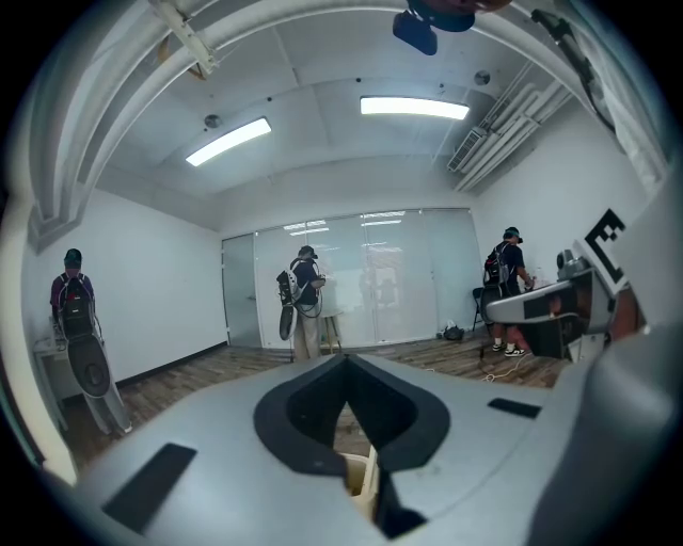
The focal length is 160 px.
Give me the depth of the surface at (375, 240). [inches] 108.7
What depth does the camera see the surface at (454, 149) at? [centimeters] 221.2
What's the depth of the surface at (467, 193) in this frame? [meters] 2.563
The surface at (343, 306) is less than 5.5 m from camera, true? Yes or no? yes
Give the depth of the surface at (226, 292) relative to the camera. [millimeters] 3026
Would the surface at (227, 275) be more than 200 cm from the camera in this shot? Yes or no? yes
